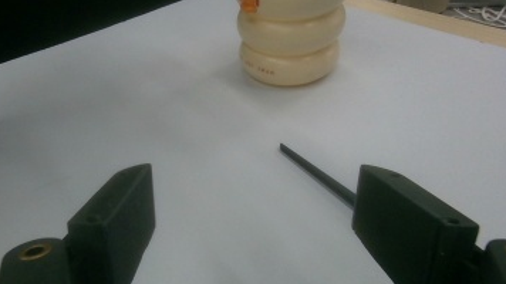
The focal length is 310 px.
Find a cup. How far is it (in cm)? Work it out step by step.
Pixel: (290, 40)
Edges: (242, 39), (338, 39)
Size in pixels = 338 - 242 = 96 px
Real size ≈ 8.9 cm
Depth = focal length * real size / size in pixels = 310 * 8.9 / 96 = 28.7 cm
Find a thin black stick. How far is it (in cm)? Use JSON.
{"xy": [316, 175], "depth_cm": 22.7}
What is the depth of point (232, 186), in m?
0.229
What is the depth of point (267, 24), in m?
0.268
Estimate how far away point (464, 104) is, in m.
0.268
